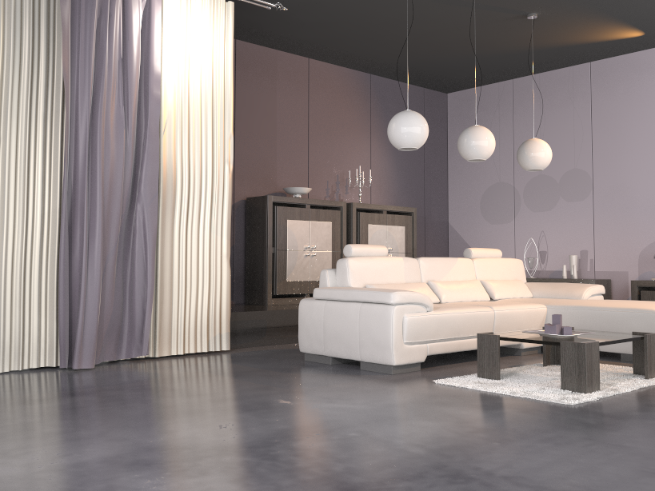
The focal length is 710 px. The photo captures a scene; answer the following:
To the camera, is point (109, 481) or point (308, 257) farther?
point (308, 257)

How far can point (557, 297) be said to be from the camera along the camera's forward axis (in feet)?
20.8

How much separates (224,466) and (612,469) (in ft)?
4.40

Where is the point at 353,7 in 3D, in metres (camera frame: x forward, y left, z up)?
(6.29, -0.24, 2.13)

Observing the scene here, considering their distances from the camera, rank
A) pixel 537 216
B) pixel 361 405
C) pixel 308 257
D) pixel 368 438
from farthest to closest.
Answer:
pixel 537 216 > pixel 308 257 > pixel 361 405 > pixel 368 438

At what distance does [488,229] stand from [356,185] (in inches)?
74.8

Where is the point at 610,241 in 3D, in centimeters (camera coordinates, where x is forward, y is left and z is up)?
(788, -309, 4)

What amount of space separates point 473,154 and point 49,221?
3.29m

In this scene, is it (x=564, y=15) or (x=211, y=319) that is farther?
(x=564, y=15)

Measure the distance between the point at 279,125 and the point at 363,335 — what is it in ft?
11.4

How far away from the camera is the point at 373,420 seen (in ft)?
10.6

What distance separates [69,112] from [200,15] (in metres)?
1.46

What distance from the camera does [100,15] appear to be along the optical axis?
15.7 ft

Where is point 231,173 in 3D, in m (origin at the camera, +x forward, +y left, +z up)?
(5.71, 0.78, 0.59)

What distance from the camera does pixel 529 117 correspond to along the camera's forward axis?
8.61 metres

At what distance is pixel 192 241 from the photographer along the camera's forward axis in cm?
545

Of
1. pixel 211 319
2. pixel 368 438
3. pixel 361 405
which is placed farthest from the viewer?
pixel 211 319

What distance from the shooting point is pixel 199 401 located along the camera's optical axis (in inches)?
143

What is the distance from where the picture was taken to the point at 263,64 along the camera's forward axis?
24.3ft

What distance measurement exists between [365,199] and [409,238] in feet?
2.26

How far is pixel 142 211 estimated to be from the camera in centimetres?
500

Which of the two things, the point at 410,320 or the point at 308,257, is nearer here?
the point at 410,320

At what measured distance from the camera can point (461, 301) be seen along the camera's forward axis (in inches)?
229
